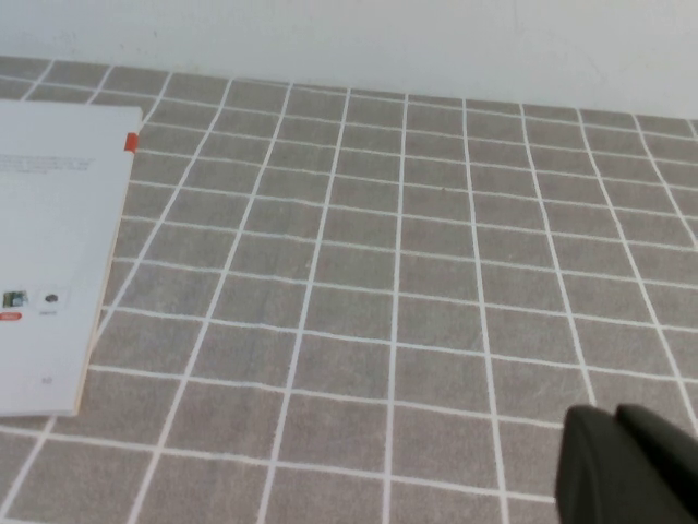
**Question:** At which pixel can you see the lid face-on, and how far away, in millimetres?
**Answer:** No lid face-on in view, so I can't say.

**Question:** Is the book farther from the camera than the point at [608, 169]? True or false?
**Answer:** False.

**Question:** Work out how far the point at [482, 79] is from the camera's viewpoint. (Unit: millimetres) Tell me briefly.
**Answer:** Around 559 millimeters.

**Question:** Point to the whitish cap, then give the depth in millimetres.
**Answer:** I can't find the whitish cap in this picture.

